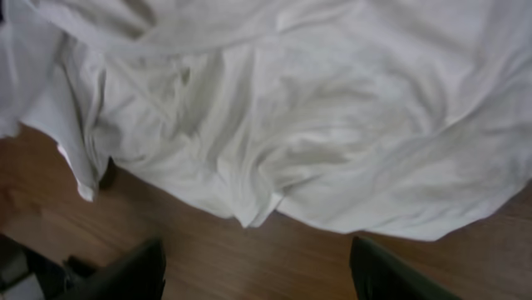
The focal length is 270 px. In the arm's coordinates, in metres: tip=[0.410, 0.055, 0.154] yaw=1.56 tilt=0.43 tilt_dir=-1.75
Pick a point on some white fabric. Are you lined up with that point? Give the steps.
White fabric: at (333, 112)
Going straight down, the gripper lands at: (340, 131)
Offset right in the image ≈ -0.008 m
Offset up in the image ≈ 0.015 m
Image right, in the arm's axes = (cos(yaw), sin(yaw)) = (cos(1.56), sin(1.56)) = (0.011, 1.000)
Image up, in the arm's axes = (-sin(yaw), cos(yaw)) = (-1.000, 0.011)
Move = offset right × image right + offset up × image up = -0.008 × (0.011, 1.000) + 0.015 × (-1.000, 0.011) = (-0.015, -0.008) m
Goal = tip + move = (0.410, 0.055) + (-0.015, -0.008) = (0.395, 0.047) m
Distance to move = √((-0.015)² + (-0.008)²) = 0.017 m
Lined up (within 0.02 m)? 0.017 < 0.02, so yes
